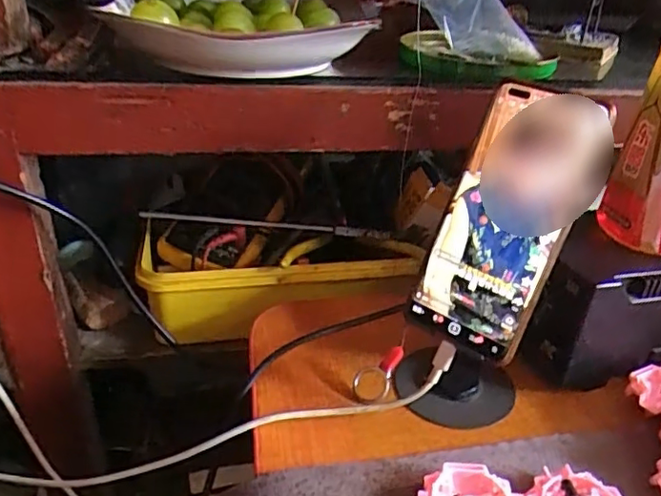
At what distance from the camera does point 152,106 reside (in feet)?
1.35

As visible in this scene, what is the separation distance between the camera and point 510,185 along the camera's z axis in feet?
1.18

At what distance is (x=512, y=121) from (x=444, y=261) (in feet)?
0.32

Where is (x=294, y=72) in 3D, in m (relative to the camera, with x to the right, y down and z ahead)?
(-0.025, -0.120, 0.414)

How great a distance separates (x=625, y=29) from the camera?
2.276ft

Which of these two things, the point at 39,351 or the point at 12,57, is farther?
the point at 39,351

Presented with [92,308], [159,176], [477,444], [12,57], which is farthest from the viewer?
[159,176]

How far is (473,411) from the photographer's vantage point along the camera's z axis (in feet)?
1.29

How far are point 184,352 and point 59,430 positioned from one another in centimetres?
12.1

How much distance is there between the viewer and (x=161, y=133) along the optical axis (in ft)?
1.39

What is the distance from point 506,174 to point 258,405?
0.22m

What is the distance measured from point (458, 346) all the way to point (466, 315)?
0.067ft

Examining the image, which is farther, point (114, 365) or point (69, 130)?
point (114, 365)

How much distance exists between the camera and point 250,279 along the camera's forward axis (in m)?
0.51

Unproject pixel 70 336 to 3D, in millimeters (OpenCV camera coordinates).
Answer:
(-216, 74, 515)

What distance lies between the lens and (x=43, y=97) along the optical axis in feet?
1.33

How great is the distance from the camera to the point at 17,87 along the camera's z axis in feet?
1.31

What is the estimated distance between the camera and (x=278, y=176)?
593 mm

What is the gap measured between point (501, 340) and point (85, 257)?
0.39 meters

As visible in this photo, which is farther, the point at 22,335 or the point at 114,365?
the point at 114,365

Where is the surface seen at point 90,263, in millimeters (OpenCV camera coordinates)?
(-209, 14, 539)

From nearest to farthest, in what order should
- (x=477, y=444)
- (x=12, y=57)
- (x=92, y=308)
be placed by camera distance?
(x=477, y=444) < (x=12, y=57) < (x=92, y=308)

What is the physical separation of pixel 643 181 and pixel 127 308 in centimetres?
44.8
